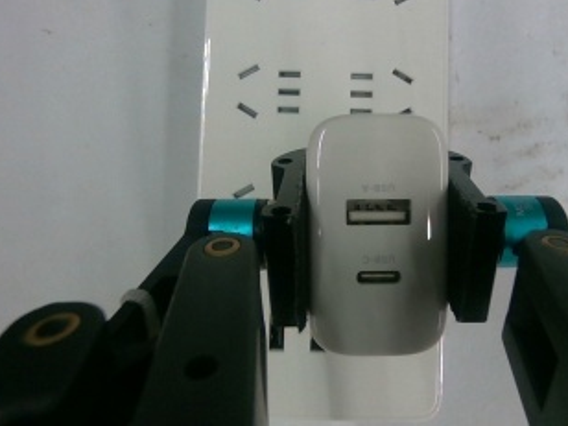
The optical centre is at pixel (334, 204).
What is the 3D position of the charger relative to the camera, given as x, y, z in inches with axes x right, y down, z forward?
(0.4, -0.5, 3.7)
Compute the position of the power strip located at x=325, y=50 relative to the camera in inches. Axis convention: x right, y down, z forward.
(-0.1, -2.1, 5.5)
